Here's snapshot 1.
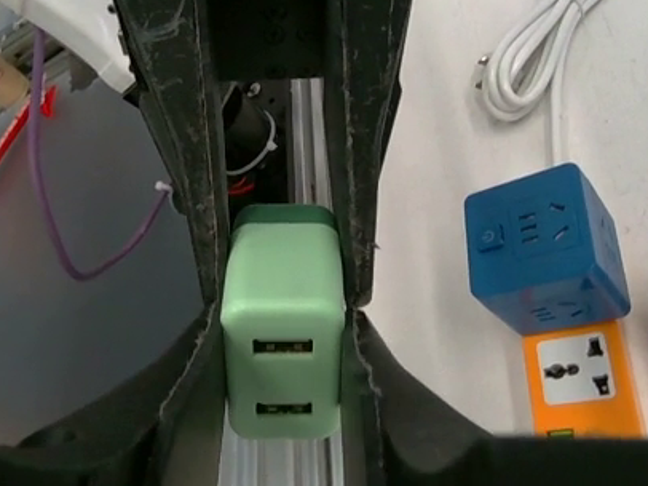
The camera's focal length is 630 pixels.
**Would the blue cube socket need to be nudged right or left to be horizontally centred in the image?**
Left.

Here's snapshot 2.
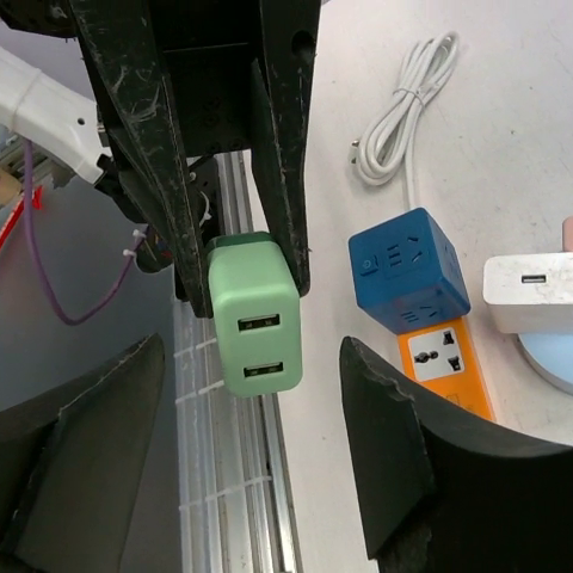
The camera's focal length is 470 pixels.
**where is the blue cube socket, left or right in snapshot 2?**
Right.

